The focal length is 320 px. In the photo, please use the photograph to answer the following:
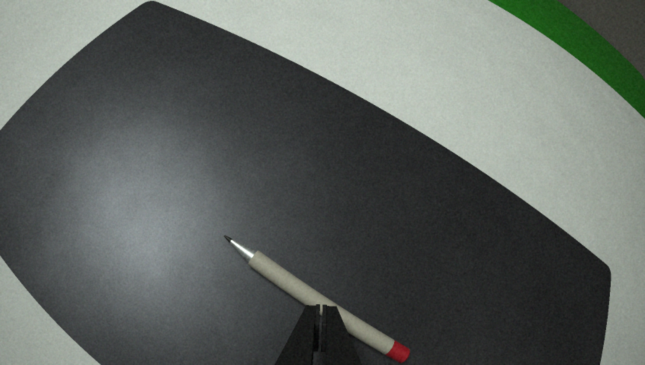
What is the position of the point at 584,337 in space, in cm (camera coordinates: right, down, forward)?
(21.0, 12.4, 17.8)

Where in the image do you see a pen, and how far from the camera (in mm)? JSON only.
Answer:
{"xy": [315, 297], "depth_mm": 150}

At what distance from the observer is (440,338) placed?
0.530 feet

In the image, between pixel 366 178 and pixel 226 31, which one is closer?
pixel 366 178

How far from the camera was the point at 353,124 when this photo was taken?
0.701 feet

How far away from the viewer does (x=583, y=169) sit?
262 mm

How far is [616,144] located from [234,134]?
473 millimetres

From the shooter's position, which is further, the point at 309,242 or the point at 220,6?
the point at 220,6

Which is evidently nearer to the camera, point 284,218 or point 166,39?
point 284,218

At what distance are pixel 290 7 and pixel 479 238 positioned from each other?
0.246 m

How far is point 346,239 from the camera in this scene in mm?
177

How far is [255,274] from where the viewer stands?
15.8cm

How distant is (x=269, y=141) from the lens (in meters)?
0.194

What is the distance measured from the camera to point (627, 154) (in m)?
0.312

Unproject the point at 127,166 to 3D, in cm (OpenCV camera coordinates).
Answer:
(-11.5, -0.9, 16.7)

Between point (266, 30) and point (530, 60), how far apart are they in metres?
0.320

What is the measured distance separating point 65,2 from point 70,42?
3.25 inches

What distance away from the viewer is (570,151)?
0.879 ft
